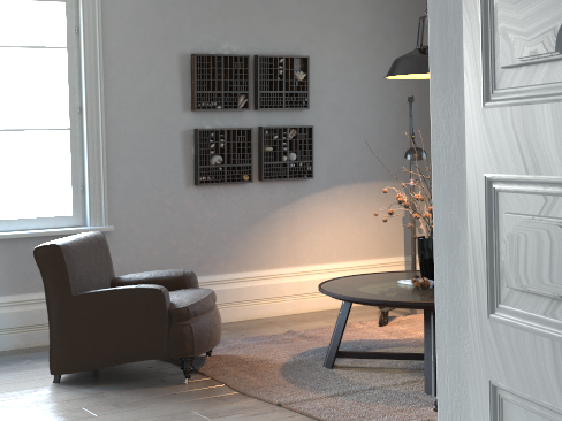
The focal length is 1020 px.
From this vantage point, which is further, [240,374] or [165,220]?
[165,220]

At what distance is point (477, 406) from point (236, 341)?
13.4 feet

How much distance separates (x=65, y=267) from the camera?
5.63 metres

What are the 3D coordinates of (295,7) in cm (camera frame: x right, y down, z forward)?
(11, -157, 786)

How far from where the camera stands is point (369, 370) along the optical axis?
5848 millimetres

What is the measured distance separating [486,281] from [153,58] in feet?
16.4

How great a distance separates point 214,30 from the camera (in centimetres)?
748

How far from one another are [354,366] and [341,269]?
222 centimetres

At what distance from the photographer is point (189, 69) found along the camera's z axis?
7.38 metres

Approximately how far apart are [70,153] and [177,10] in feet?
4.32

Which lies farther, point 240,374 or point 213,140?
point 213,140

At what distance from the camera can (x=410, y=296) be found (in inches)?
214

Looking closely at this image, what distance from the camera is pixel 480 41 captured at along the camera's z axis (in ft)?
8.37

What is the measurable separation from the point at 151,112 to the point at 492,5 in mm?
4935

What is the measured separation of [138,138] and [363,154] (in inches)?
78.4

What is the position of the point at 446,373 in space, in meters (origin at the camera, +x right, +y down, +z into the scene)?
(0.44, 0.44, 2.81)

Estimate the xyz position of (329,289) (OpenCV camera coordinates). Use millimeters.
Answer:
(270, 440, 5762)

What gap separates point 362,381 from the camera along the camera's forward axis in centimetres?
559

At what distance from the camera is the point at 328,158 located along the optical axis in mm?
8083

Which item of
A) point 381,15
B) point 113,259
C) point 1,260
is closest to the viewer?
point 1,260

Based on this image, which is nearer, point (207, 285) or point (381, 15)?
point (207, 285)

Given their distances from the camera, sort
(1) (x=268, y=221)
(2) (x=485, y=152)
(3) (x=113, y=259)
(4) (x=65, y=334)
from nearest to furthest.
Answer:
(2) (x=485, y=152)
(4) (x=65, y=334)
(3) (x=113, y=259)
(1) (x=268, y=221)

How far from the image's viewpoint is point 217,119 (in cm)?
752
